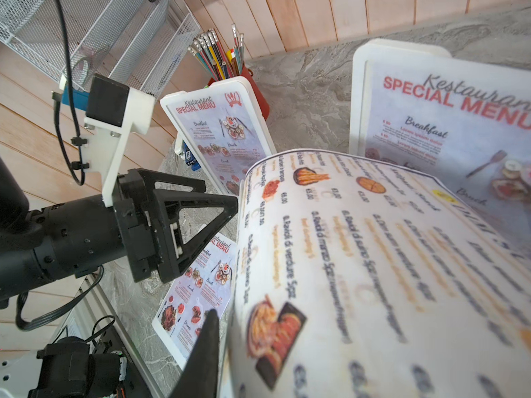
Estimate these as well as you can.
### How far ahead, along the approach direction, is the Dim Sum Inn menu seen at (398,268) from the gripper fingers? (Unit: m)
roughly 0.007 m

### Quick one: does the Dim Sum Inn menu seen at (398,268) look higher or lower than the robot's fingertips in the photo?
higher

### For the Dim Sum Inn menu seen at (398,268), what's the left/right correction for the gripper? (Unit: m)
0.064 m to the right

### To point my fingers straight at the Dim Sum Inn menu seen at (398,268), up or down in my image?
up

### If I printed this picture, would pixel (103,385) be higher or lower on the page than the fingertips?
lower

